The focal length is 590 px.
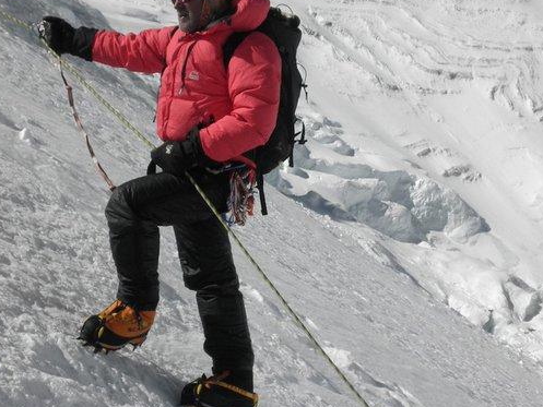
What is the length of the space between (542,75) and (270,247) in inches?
2207

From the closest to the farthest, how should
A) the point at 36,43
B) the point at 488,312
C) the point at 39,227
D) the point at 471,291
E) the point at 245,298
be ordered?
the point at 39,227 < the point at 245,298 < the point at 36,43 < the point at 488,312 < the point at 471,291

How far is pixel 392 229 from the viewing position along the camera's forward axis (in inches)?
1268

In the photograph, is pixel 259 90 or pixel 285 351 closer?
pixel 259 90

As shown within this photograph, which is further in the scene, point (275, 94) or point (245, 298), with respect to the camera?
point (245, 298)

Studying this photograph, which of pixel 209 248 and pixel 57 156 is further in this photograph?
pixel 57 156

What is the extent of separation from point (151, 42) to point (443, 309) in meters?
11.1

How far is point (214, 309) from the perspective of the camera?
2812 mm

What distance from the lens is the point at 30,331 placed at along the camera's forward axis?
246 centimetres

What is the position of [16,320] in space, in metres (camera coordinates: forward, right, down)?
(2.49, -1.07, 0.49)

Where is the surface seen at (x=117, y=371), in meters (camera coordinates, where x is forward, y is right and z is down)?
(2.57, -0.67, 0.73)

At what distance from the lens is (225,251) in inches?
112

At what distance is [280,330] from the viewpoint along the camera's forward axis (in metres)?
4.62

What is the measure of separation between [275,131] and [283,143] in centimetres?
8

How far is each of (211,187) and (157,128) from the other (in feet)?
1.49

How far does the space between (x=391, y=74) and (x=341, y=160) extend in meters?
23.4

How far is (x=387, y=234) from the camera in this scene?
32437mm

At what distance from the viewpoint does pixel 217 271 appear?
9.22ft

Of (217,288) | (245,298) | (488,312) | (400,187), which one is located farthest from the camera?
(400,187)

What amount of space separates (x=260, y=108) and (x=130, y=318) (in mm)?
1103

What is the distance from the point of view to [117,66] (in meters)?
3.32

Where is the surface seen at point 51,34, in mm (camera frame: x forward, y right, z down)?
(3107, -1166, -900)

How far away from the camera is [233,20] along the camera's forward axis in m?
2.56
